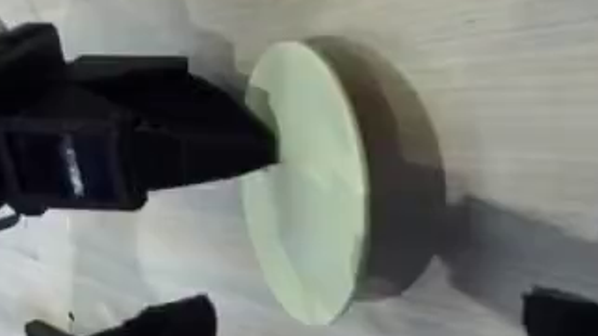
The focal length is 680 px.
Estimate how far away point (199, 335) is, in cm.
17.5
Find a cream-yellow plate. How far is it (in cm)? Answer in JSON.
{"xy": [305, 197], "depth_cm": 28.2}
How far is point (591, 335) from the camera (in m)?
0.157
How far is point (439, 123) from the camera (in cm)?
24.9
